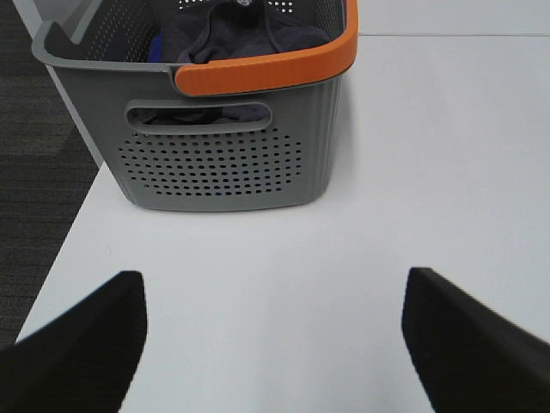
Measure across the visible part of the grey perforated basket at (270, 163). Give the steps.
True span ≈ 22.1 cm
Edge pixels: (75, 105), (336, 105)
Span in the image = 336 - 75 = 261 px
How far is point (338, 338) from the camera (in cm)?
36.4
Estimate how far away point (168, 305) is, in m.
0.393
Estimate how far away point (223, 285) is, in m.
0.404
